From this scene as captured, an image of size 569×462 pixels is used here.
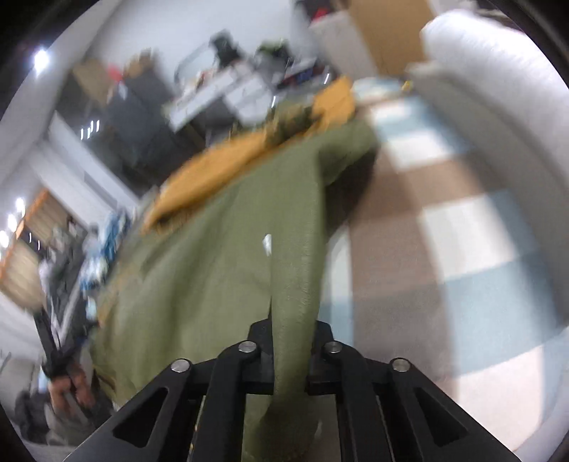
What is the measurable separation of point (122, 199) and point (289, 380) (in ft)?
11.04

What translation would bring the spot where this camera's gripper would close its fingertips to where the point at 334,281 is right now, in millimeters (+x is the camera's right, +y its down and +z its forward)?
(32, -9, 36)

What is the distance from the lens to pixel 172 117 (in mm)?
1552

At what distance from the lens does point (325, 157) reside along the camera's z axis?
0.566 feet

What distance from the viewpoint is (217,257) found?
199mm

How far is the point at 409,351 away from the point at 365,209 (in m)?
0.13

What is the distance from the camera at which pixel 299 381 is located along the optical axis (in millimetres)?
73

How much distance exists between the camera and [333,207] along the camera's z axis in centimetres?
21.3

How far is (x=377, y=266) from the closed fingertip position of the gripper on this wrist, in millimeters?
71

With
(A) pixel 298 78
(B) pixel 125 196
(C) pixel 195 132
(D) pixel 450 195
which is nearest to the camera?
(D) pixel 450 195

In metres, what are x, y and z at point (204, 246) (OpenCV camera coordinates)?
(-0.087, 0.001, 0.207)

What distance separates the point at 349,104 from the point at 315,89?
1165 millimetres

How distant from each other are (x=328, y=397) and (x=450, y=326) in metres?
0.09

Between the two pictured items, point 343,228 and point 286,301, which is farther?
point 343,228

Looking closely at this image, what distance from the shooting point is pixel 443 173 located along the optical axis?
0.17 metres

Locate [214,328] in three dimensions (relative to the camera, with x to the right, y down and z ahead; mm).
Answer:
(-61, 66, 157)

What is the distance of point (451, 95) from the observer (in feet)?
0.49

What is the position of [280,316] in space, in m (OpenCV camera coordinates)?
(-0.005, 0.031, 0.092)

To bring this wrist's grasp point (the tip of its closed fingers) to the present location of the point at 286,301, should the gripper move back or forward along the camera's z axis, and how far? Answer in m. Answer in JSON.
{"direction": "back", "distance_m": 0.033}

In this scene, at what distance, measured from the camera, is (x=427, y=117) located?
0.738 ft

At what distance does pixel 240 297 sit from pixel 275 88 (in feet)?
5.83

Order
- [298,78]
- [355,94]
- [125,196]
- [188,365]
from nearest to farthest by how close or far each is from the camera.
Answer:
[188,365]
[355,94]
[298,78]
[125,196]

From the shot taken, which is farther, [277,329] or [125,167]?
[125,167]

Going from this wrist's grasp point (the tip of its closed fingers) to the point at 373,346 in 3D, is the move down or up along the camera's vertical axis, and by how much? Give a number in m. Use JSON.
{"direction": "down", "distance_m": 0.028}

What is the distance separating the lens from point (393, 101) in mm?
293

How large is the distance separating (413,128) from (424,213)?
0.15 metres

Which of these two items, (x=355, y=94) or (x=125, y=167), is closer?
(x=355, y=94)
